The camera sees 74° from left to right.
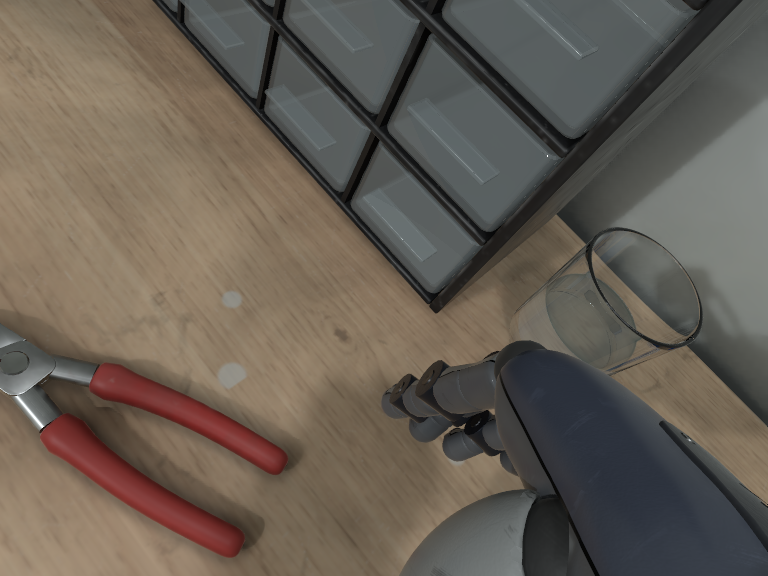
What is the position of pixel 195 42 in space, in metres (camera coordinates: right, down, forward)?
(-0.143, -0.186, 0.388)

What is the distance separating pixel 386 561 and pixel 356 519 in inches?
1.00

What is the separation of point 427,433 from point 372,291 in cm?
13.9

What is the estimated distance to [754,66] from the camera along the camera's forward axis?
0.320m

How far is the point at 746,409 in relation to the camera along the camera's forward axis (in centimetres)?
41.1

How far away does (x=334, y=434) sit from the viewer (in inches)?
11.19

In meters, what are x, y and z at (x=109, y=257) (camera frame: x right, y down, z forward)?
(-0.155, -0.017, 0.288)

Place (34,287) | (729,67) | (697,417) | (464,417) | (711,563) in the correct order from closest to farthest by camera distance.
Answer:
(711,563) → (464,417) → (34,287) → (729,67) → (697,417)

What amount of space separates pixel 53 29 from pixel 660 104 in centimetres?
39.2

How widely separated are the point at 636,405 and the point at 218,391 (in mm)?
220

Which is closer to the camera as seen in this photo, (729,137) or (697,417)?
(729,137)

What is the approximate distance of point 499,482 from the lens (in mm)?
305

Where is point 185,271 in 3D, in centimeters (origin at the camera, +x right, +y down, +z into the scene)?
(-11.7, -1.0, 30.0)

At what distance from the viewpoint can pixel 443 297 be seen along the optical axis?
0.334 meters

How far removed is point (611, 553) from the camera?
0.247 feet

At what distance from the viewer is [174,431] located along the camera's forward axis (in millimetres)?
257

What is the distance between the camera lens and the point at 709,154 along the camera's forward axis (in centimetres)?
36.0

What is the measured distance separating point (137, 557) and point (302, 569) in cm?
7.5

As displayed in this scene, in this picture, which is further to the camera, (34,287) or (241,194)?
(241,194)

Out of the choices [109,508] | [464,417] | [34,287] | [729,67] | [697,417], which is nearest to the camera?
[464,417]

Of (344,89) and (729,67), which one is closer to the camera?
(344,89)

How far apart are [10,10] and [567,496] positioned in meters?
0.447

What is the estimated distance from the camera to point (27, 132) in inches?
12.14
